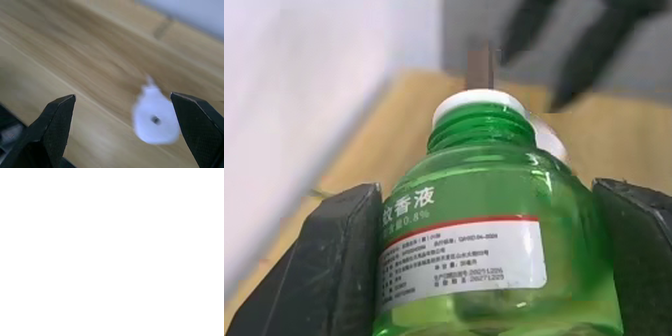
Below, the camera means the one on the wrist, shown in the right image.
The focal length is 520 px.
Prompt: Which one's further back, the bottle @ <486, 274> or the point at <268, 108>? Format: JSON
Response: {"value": "point at <268, 108>"}

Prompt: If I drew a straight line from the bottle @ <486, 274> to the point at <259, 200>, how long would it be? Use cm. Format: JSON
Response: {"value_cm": 34}

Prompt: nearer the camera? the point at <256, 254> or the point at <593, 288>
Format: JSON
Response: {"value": "point at <593, 288>"}

